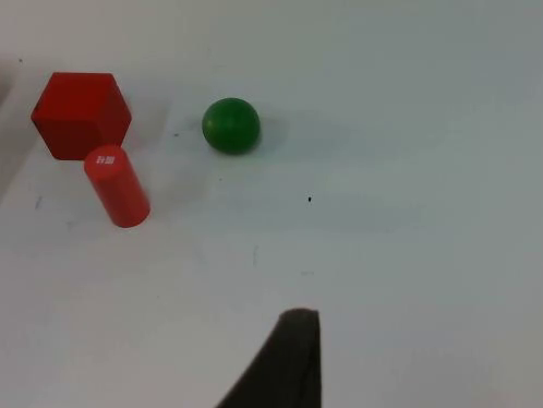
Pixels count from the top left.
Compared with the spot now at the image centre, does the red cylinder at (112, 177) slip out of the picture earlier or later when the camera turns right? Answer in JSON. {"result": "earlier"}
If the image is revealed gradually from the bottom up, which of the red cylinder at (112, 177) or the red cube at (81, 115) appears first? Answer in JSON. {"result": "the red cylinder"}
